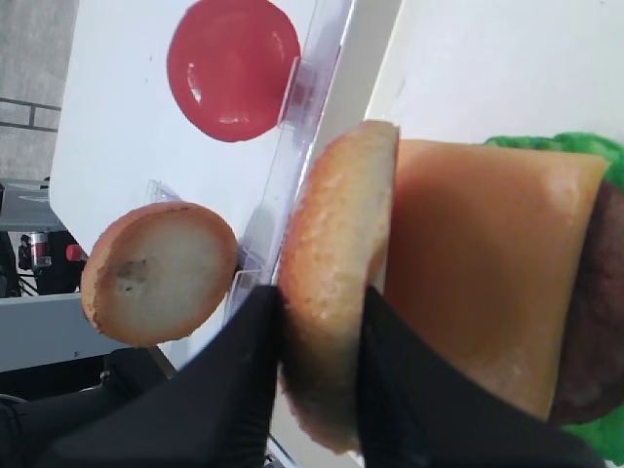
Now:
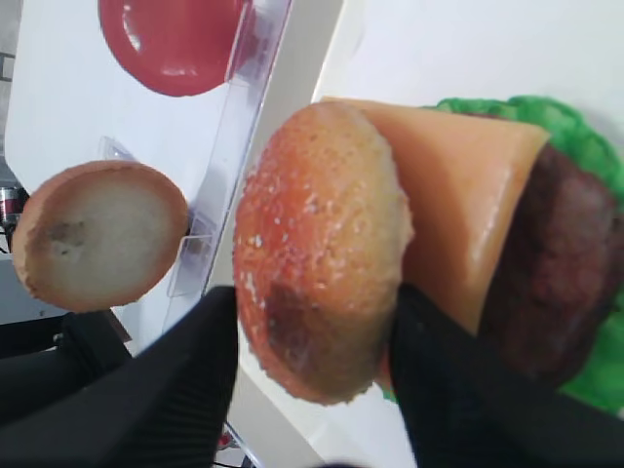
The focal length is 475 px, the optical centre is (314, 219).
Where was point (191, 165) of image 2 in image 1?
[238, 204]
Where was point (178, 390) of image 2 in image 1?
on the gripper
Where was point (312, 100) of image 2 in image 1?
hidden
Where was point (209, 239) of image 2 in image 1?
[258, 273]
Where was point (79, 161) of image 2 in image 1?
[126, 204]
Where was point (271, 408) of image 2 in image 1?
hidden
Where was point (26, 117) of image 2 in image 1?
[73, 164]
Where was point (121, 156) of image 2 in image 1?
[169, 198]
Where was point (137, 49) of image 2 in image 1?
[199, 100]
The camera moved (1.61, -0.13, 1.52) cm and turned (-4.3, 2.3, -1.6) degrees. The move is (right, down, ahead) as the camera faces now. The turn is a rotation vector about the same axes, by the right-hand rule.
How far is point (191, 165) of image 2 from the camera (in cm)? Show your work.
Match in image 1: (238, 204)
Lens distortion: small
Without the rotation = (238, 204) rotated by (4.3, -2.3, 1.6) degrees = (219, 166)
Shift in x = 219 - 191 = 28 px
Pixels from centre = 219 - 314 = -95 px
Depth = (focal length × move right - pixels from centre × move ahead) / shift = (475 × 1.61 - (-95) × 1.52) / 28 = (764.75 - (-144.4)) / 28 = 909.15 / 28 = 32.5 cm
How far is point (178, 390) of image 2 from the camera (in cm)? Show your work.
Match in image 1: it moves with the camera, so can't triangulate
Depth by eye ≈ 7.7 cm
